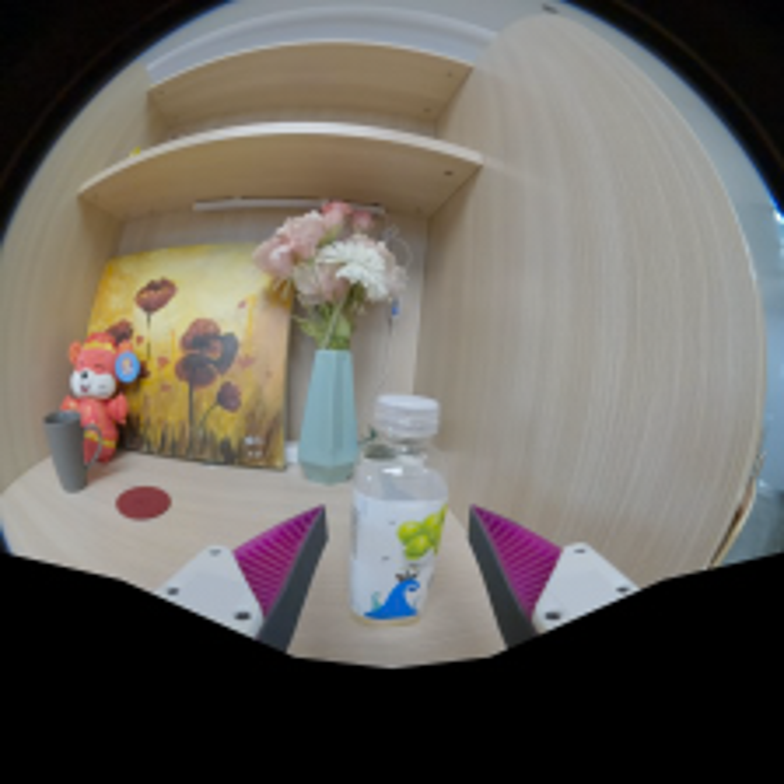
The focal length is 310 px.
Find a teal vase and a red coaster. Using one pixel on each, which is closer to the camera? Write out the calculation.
Teal vase: pixel (327, 439), depth ≈ 42.9 cm
Red coaster: pixel (159, 505), depth ≈ 28.3 cm
Comparison: 28.3 < 42.9
Closer: red coaster
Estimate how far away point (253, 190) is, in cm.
43.9
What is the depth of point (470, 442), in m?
0.373
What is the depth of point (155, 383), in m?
0.421
